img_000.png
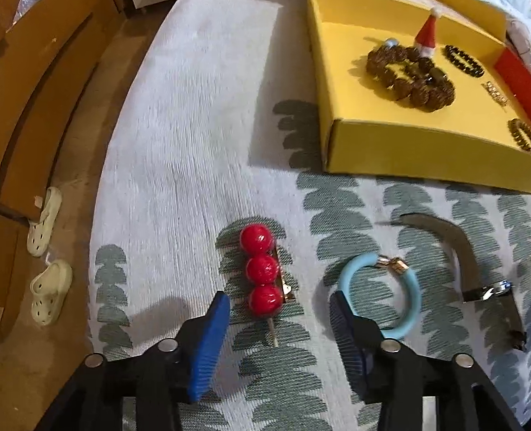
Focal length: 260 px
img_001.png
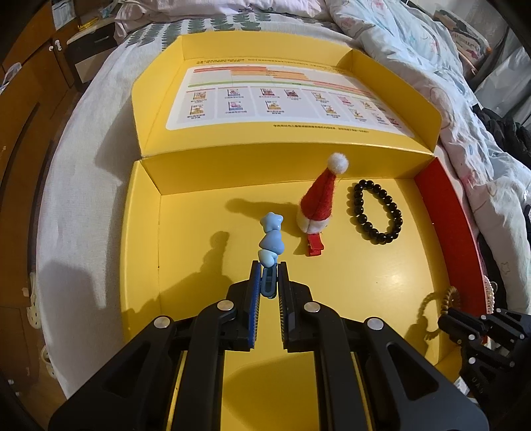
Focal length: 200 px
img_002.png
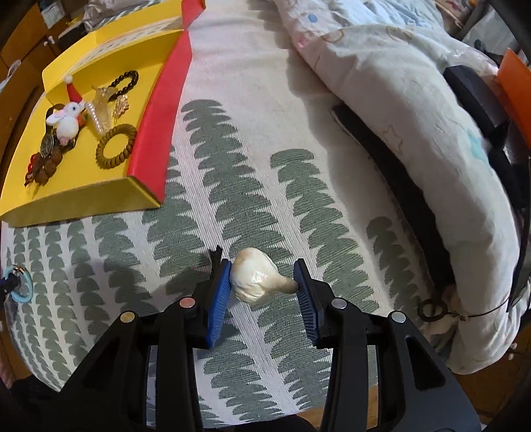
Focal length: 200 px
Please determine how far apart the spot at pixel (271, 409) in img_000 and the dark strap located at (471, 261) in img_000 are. 7 inches
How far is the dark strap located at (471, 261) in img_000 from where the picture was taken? 6 inches
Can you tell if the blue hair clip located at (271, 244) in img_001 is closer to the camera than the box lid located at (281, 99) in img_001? yes
